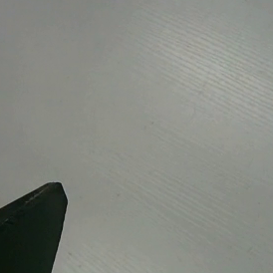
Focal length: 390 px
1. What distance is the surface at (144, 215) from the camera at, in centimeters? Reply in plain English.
In camera coordinates, the surface at (144, 215) has a depth of 35.4cm.
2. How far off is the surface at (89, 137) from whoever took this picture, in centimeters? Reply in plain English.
Along the camera's viewing axis, the surface at (89, 137) is 39.1cm out.
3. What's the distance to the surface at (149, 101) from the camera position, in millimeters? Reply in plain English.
The surface at (149, 101) sits 373mm from the camera.
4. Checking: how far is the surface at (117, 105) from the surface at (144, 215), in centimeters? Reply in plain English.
From the surface at (117, 105) to the surface at (144, 215) it is 11.0cm.
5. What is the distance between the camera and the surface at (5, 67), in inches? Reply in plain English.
Seen from the camera, the surface at (5, 67) lies at a depth of 17.7in.
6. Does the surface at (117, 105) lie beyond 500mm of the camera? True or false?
false
